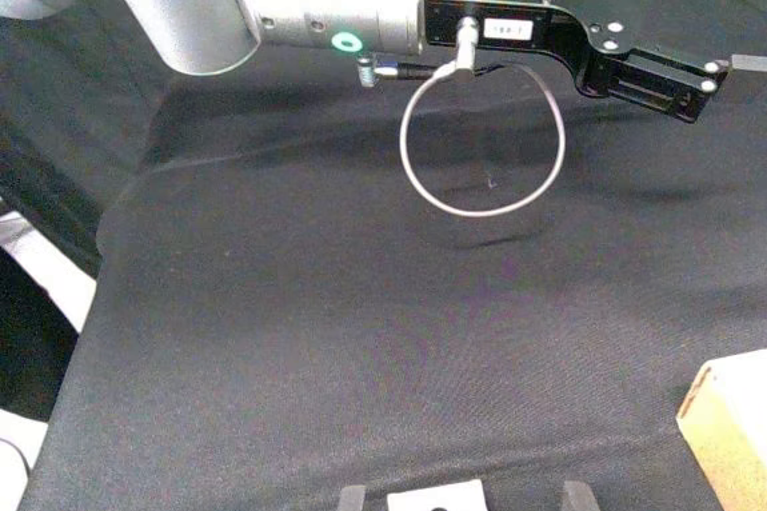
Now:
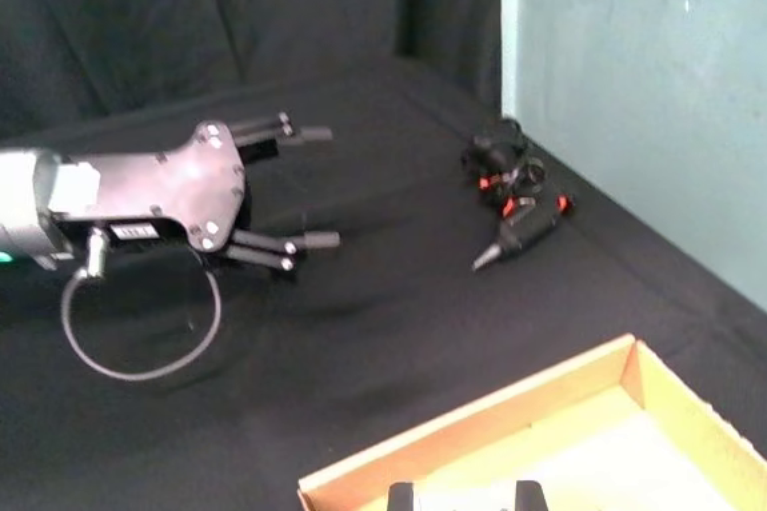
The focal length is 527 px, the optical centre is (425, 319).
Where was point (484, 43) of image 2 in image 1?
out of view
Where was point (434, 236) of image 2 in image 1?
out of view
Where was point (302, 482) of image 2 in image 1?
[711, 364]
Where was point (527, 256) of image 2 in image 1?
out of view
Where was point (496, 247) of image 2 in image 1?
out of view
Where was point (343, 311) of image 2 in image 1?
[673, 197]
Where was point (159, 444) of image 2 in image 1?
[469, 300]
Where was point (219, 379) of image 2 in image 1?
[531, 244]
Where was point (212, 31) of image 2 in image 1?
out of view
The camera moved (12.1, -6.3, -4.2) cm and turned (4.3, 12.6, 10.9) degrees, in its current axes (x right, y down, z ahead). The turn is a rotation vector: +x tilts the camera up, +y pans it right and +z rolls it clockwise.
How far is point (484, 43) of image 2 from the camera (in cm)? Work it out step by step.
Same point in image 1: out of view, so can't triangulate
Depth by eye ≈ 88.9 cm
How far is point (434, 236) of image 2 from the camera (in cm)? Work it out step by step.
Same point in image 1: out of view, so can't triangulate
Depth by eye ≈ 44.0 cm
